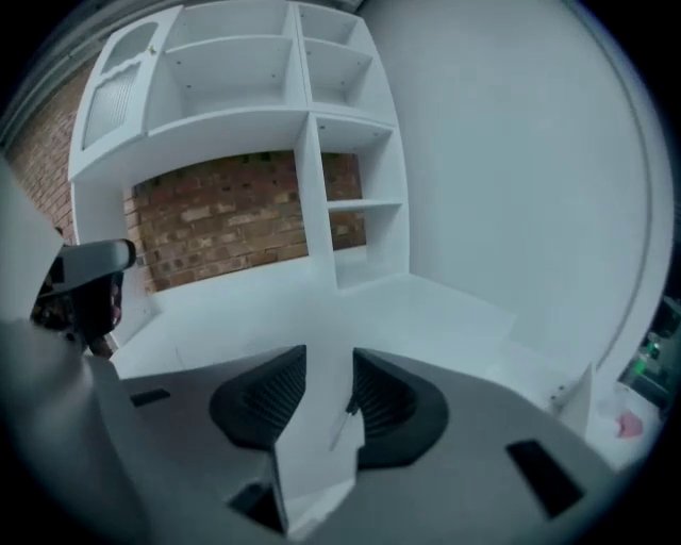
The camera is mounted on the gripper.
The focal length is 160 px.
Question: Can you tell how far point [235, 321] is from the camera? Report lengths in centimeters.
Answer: 36.6

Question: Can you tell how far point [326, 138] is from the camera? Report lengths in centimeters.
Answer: 43.1

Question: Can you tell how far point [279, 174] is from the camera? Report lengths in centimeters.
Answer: 56.4

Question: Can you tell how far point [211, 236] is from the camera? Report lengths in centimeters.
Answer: 52.3

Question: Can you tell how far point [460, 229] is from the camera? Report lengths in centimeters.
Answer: 55.2

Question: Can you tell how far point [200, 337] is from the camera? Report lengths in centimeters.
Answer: 30.6

